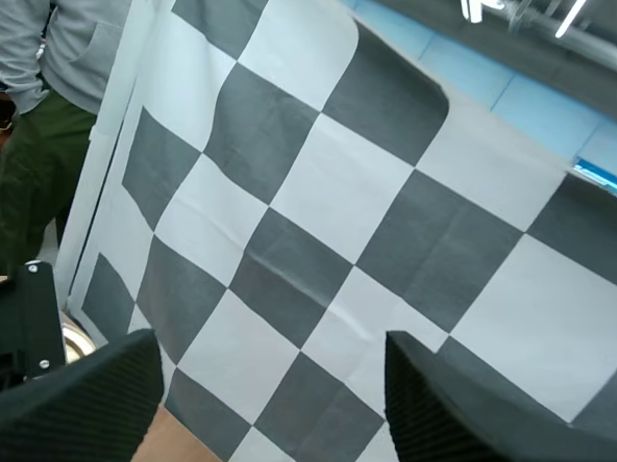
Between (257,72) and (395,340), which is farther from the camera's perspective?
(257,72)

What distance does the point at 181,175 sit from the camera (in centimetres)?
66.4

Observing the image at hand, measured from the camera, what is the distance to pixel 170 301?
2.261 ft

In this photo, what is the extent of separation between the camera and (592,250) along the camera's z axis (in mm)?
440

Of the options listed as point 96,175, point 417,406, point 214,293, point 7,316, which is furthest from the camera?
point 96,175

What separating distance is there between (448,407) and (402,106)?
0.500m

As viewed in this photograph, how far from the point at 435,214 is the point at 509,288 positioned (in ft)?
0.410

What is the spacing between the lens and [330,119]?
0.565m

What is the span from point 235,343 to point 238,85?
1.315 feet

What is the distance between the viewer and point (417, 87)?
1.673 ft

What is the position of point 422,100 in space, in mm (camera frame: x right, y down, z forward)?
(145, -166, 511)

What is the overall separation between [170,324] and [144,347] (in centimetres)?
62.8

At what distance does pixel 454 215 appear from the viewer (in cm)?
50.1

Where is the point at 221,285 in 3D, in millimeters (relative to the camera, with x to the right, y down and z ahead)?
(-140, 88, 652)

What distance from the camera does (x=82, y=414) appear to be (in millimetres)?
81

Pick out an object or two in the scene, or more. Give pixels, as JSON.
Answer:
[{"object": "person", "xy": [34, 76]}]

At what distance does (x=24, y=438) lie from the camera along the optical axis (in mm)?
67

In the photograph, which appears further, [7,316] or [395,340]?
[7,316]
